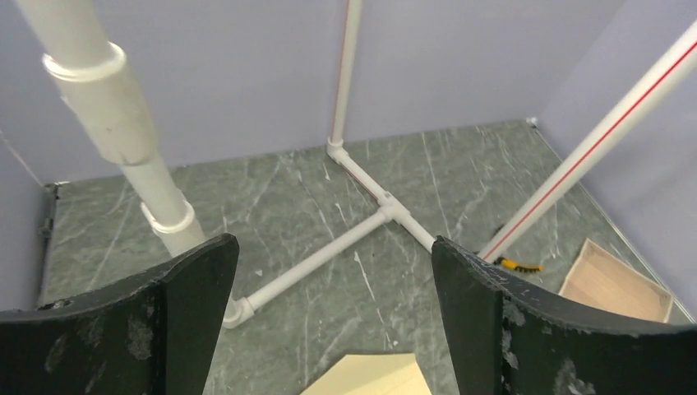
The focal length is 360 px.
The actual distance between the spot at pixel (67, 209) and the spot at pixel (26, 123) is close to 6 inches.
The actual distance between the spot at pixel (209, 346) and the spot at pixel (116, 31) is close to 22 inches.
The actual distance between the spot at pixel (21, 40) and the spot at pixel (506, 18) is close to 32 inches.
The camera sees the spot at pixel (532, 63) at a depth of 33 inches.
